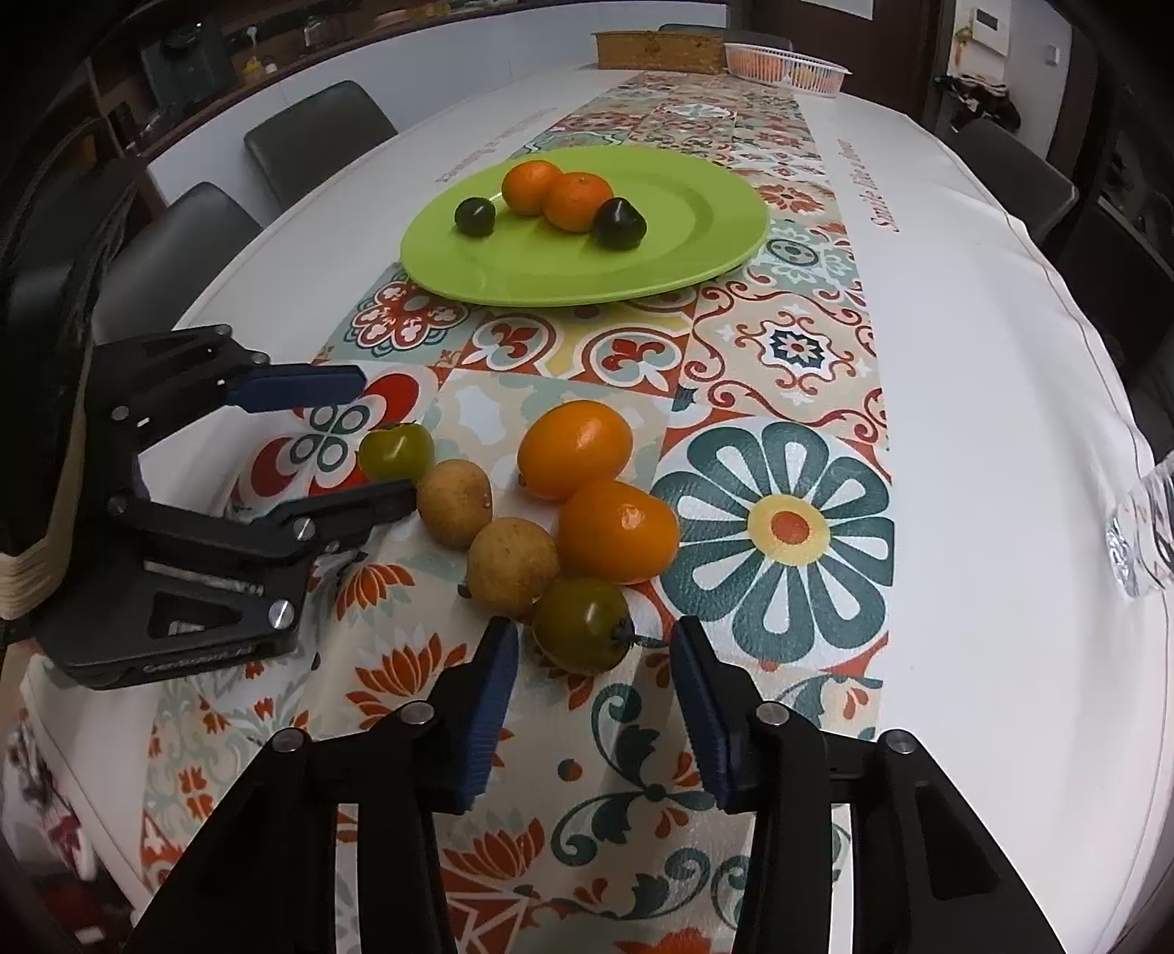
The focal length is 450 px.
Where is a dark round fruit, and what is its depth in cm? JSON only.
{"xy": [617, 227], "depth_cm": 20.0}
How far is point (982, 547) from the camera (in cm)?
13.2
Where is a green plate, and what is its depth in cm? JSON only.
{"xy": [706, 220], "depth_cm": 21.9}
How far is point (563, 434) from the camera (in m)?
0.135
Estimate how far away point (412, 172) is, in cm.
34.6
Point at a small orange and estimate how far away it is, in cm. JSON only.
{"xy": [617, 534], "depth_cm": 12.2}
